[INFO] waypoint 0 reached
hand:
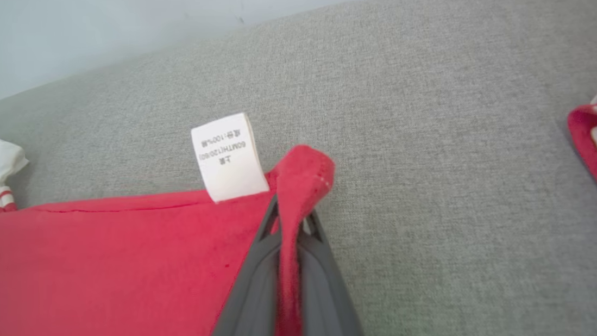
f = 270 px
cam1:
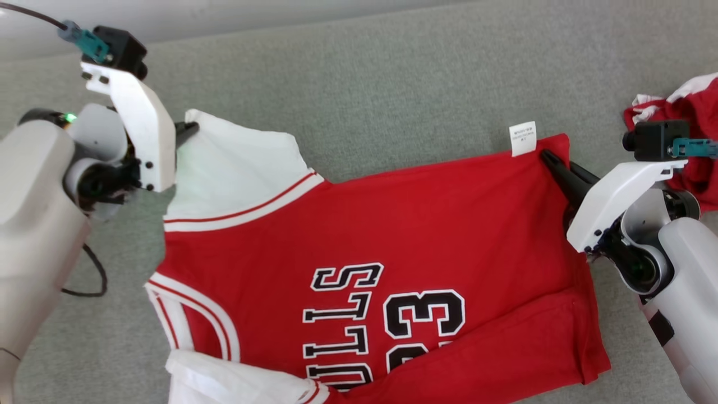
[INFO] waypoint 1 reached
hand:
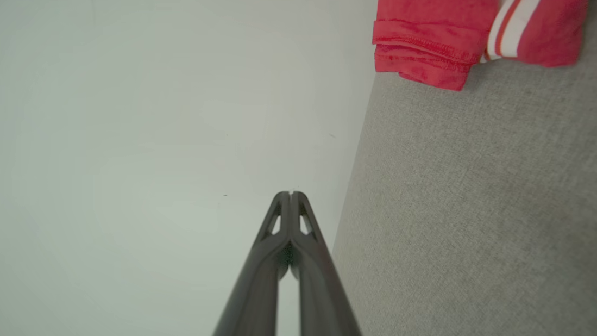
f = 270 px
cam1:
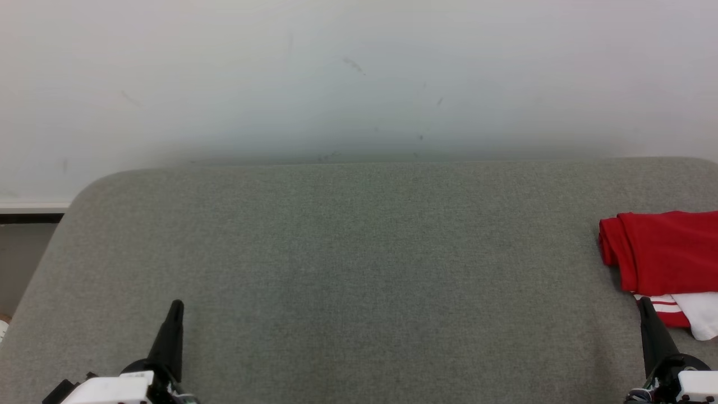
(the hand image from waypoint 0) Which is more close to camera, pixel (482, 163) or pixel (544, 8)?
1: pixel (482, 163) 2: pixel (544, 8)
1
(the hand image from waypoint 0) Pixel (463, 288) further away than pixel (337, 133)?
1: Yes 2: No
2
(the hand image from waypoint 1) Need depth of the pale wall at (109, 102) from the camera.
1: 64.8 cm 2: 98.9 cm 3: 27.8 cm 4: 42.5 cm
4
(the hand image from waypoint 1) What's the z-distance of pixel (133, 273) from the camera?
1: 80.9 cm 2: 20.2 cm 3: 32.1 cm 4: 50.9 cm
4
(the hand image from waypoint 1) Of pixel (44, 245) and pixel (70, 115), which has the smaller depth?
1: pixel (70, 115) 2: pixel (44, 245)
1
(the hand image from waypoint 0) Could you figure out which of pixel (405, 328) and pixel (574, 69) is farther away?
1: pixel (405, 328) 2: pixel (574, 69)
2
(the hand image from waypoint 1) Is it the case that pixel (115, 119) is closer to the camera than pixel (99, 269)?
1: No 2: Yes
2
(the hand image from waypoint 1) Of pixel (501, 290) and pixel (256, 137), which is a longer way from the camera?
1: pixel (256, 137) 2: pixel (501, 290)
1
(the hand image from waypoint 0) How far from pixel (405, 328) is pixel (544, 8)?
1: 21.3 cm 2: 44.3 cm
1
